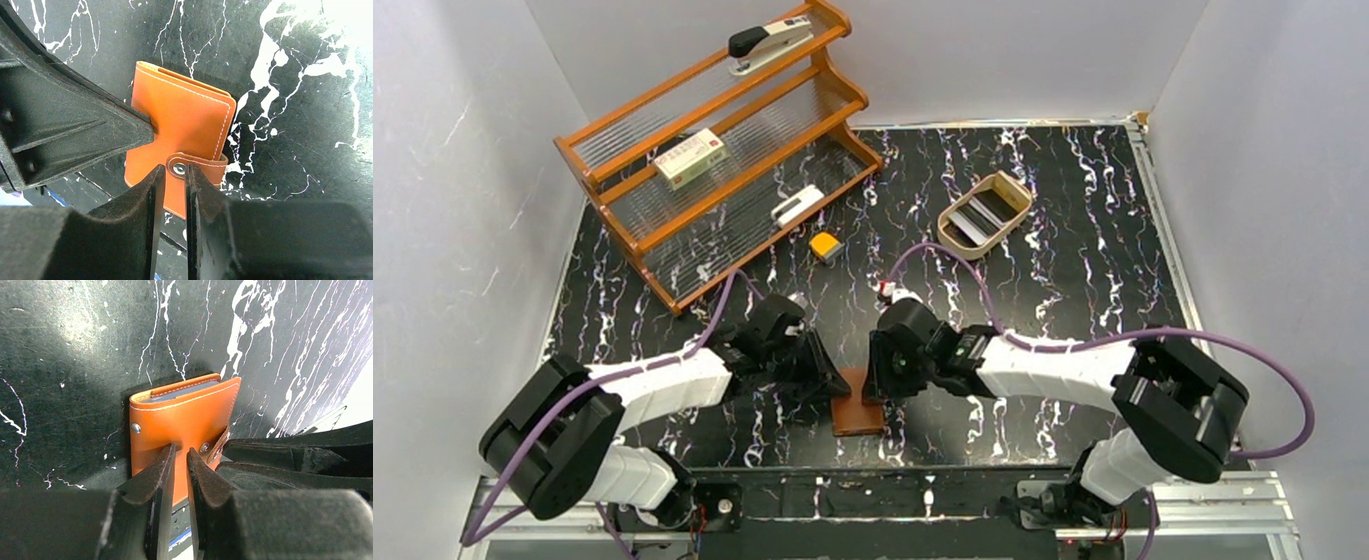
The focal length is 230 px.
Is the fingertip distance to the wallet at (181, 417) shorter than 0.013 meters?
no

